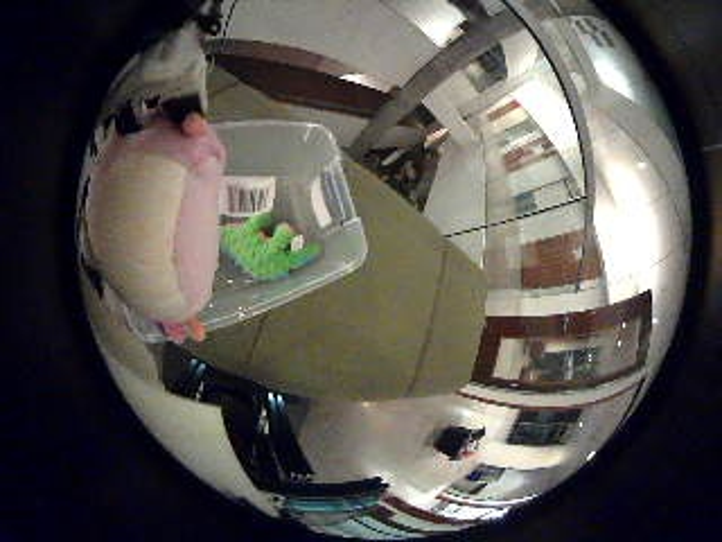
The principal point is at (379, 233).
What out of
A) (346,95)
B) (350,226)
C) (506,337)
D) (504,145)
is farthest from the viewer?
(346,95)

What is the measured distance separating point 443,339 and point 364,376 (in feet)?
1.316

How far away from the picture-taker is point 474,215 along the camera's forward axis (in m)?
2.874

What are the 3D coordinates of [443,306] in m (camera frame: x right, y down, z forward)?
(0.270, 0.336, 0.685)

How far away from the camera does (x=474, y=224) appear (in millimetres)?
2762

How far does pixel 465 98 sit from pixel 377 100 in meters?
2.820

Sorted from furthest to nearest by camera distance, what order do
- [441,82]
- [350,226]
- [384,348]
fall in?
1. [441,82]
2. [384,348]
3. [350,226]

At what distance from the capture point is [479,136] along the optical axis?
4.311 metres

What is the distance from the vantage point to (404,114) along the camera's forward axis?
386.3 centimetres

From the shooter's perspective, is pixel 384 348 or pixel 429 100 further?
pixel 429 100

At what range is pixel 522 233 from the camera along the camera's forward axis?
222.4 cm

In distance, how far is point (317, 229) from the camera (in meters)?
0.408

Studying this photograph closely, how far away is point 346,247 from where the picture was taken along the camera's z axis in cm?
34.4

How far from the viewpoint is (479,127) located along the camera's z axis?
4432 mm

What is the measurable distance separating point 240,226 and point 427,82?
4598 millimetres

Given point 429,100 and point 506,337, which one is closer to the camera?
point 506,337

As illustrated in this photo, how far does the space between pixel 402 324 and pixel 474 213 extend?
2.962 meters

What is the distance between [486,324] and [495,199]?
2299mm

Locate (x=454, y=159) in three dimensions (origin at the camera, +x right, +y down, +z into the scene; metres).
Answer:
(2.094, -2.051, 4.452)

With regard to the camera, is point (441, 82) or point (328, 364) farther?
point (441, 82)

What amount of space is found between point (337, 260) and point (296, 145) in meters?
0.272

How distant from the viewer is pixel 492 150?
3665 mm

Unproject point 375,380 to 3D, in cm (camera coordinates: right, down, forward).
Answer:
(-2.1, 48.1, 42.6)
